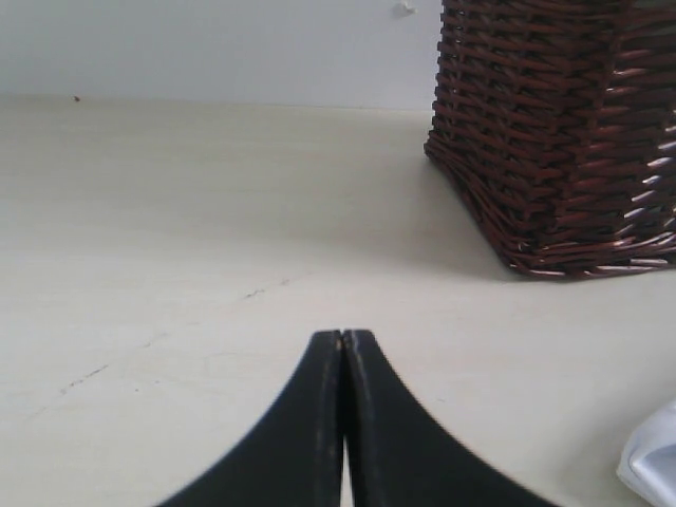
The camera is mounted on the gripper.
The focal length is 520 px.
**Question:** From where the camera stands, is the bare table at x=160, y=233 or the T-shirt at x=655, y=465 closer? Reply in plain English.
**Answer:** the T-shirt

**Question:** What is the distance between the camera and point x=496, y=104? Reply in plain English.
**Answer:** Looks like 0.41 m.

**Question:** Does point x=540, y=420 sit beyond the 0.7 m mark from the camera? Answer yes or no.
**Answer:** No.

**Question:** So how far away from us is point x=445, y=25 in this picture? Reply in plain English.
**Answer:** Looks like 0.49 m.

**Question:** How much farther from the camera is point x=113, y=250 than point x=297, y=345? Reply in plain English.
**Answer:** 0.07 m.

